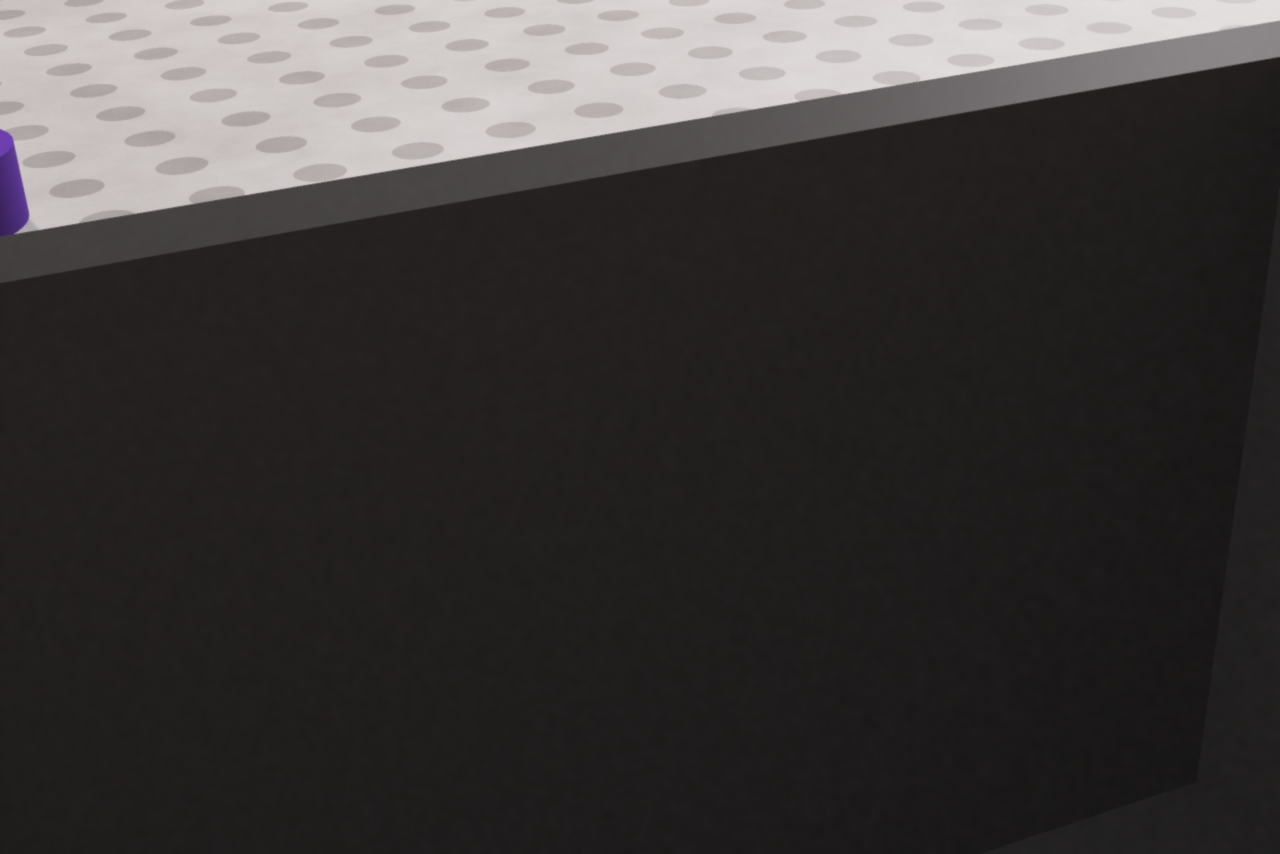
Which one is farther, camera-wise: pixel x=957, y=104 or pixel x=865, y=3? pixel x=865, y=3
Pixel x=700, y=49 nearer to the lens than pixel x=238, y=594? No
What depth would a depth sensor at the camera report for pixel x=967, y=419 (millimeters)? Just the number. 226
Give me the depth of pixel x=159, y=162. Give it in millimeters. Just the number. 568
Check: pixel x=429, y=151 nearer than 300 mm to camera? No
